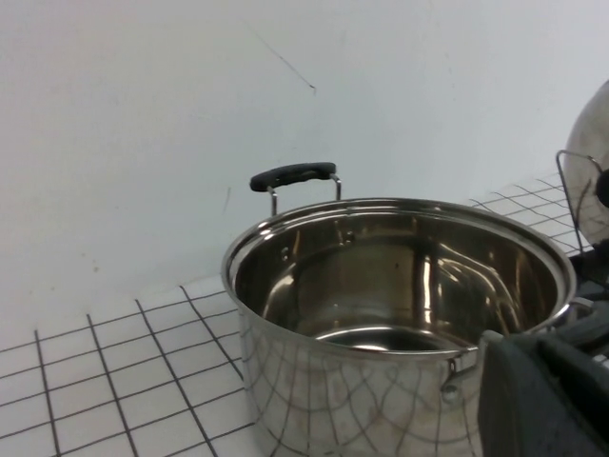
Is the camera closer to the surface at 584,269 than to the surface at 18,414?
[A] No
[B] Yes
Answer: [A]
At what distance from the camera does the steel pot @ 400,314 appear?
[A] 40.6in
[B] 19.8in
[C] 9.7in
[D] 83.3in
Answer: [B]
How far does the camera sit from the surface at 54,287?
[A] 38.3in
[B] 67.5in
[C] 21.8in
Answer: [C]
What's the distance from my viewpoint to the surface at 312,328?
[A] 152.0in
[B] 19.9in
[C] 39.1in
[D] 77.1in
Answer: [B]
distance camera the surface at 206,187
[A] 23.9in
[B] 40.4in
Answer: [A]
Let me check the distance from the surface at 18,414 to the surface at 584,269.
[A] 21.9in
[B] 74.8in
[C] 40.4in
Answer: [A]
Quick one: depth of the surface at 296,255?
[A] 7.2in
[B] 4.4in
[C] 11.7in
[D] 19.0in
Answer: [D]
